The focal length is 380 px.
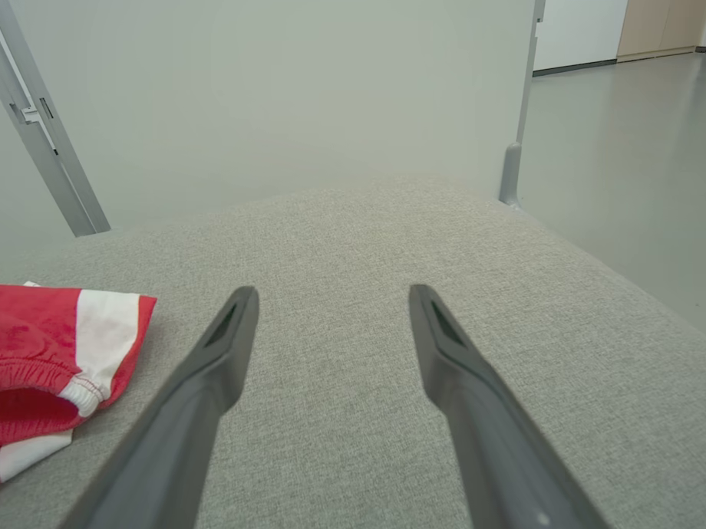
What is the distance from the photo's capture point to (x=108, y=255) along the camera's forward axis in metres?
0.36

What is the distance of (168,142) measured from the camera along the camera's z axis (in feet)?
2.31

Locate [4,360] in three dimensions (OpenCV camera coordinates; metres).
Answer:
(-0.176, 0.049, 0.171)

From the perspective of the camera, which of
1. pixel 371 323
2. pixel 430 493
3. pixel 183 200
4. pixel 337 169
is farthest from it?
pixel 337 169

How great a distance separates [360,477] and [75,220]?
79.8cm

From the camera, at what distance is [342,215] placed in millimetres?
406

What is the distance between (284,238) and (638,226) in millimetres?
1305

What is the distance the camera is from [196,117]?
69.9cm

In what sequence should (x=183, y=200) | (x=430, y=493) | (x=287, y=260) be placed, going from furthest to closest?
1. (x=183, y=200)
2. (x=287, y=260)
3. (x=430, y=493)

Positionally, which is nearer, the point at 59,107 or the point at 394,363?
the point at 394,363

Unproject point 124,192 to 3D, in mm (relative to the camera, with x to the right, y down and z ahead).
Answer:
(-457, -144, 717)

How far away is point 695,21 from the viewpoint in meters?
3.40

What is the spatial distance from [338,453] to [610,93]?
11.503 feet

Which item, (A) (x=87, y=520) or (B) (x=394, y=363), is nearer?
(A) (x=87, y=520)

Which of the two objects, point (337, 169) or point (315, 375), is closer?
point (315, 375)

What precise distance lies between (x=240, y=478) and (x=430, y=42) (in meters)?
0.85

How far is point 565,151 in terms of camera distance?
195.4 centimetres

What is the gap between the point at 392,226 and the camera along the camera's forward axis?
377 mm

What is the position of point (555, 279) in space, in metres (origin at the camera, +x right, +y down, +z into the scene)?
(0.154, 0.012, 0.302)

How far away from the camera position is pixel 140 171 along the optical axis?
710 millimetres

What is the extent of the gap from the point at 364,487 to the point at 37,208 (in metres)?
0.82

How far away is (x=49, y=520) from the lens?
0.534ft

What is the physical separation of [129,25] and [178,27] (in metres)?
0.08
